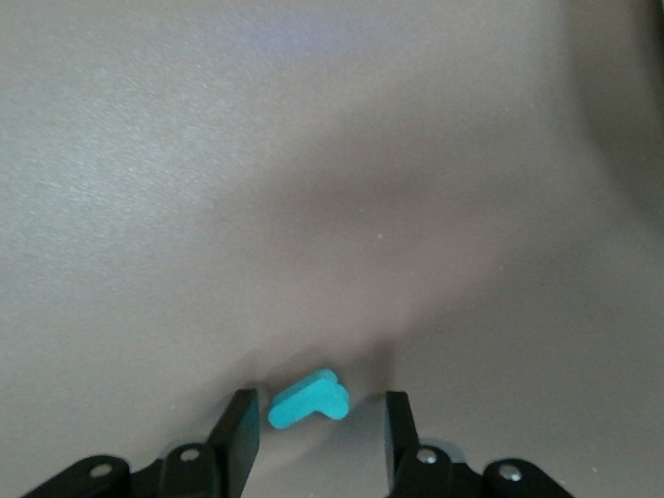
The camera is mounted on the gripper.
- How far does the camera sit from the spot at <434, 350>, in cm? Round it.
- Roughly 16 centimeters from the viewpoint.
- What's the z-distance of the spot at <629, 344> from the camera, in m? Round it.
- It's 0.16 meters away.
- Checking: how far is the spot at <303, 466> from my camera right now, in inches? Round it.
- Maybe 7 inches.
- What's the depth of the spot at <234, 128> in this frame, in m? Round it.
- About 0.15 meters.
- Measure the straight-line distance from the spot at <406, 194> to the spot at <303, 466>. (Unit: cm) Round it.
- Straight line: 10 centimeters.
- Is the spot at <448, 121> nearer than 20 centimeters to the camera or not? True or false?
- True
